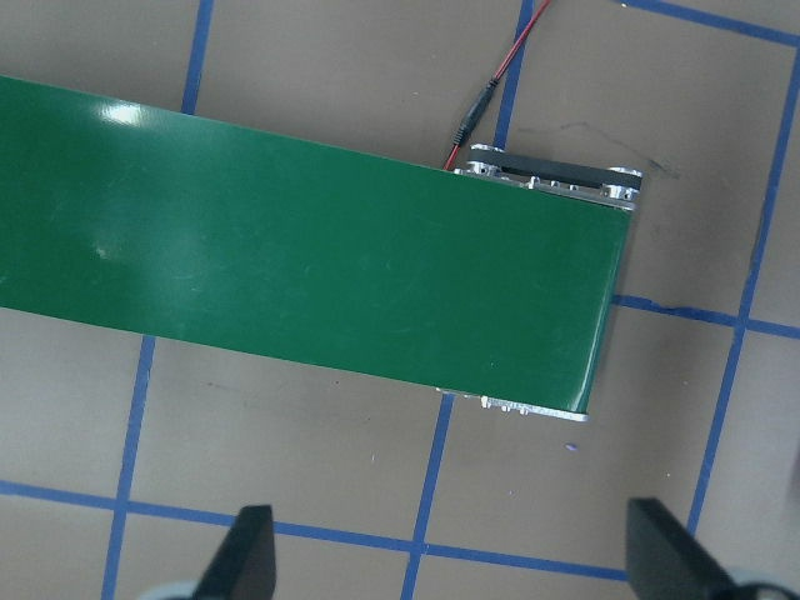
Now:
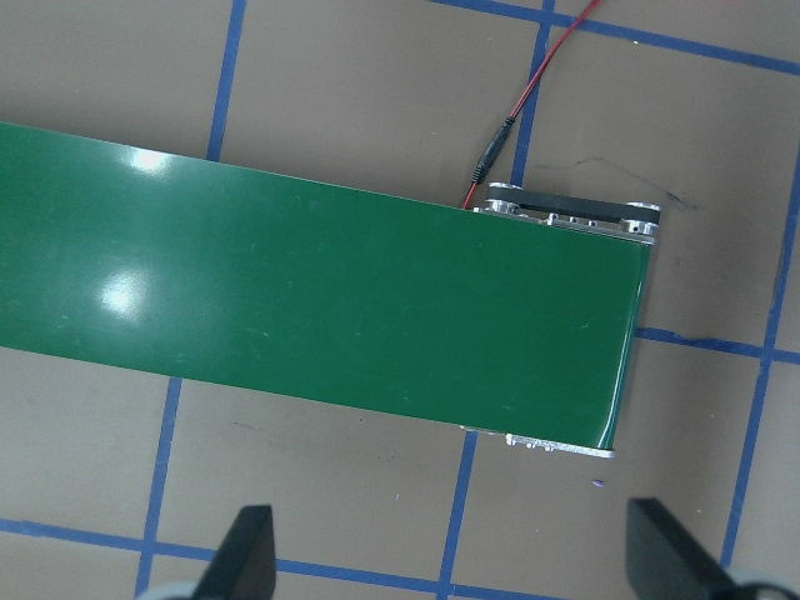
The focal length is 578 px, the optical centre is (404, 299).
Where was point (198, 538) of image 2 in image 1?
[172, 497]
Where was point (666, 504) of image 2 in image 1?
[637, 468]
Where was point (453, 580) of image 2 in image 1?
[426, 540]
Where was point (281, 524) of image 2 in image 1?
[259, 485]
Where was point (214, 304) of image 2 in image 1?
[188, 261]
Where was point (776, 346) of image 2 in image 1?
[750, 316]
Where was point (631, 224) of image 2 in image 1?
[613, 189]
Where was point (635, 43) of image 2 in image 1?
[623, 6]
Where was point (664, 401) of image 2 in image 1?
[638, 368]
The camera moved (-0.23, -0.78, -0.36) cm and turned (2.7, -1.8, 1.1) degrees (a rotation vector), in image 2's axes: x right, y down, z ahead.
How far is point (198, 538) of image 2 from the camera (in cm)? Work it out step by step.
In image 1: (172, 497)
Lens distortion: small
Corrected for the turn = (172, 497) rotated by (-2.7, 1.8, -1.1) degrees = (193, 530)
Shift in y = 530 - 538 = -8 px, too small to triangulate
Depth by eye ≈ 47.1 cm
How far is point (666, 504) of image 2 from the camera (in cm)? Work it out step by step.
In image 1: (637, 468)
Lens distortion: small
Corrected for the turn = (637, 468) rotated by (-2.7, 1.8, -1.1) degrees = (666, 496)
Shift in y = 496 - 504 = -8 px, too small to triangulate
Depth by eye ≈ 49.2 cm
